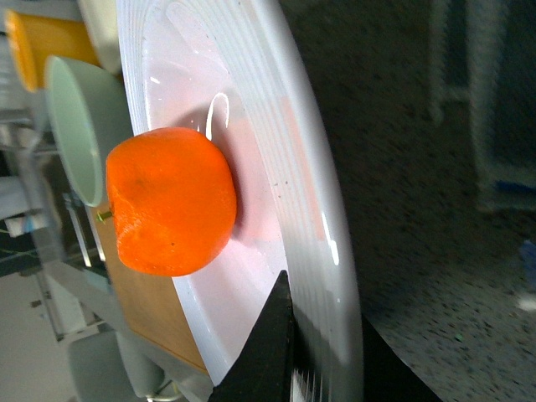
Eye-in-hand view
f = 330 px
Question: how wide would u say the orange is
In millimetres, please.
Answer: 54 millimeters

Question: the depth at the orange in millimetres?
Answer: 140 millimeters

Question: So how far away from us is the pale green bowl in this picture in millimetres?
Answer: 236 millimeters

